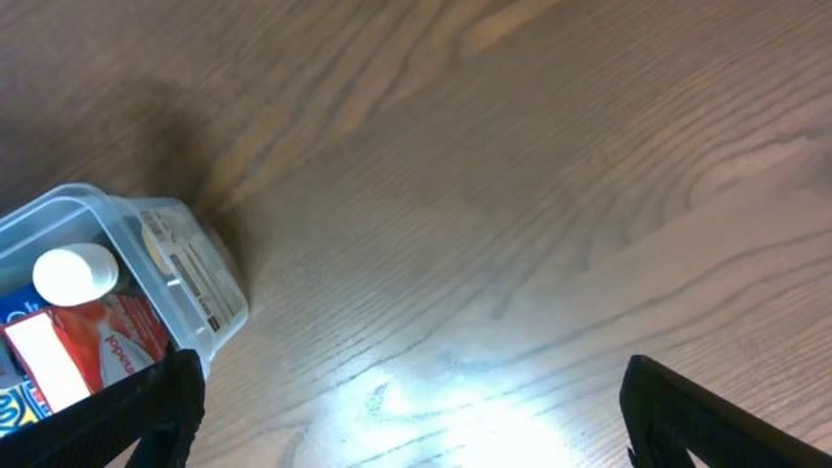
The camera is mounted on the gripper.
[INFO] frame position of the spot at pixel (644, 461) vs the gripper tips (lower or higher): lower
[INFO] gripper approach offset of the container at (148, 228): 0.153 m
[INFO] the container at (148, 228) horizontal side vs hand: left
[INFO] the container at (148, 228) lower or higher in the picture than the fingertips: higher
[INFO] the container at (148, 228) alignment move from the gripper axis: left by 0.156 m, down by 0.029 m
